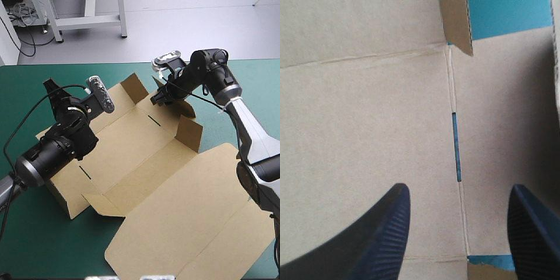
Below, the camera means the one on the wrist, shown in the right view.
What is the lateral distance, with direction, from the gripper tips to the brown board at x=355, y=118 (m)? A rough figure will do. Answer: 0.09 m to the left, more or less.
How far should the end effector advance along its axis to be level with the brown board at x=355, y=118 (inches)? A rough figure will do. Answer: About 6 in along the axis.
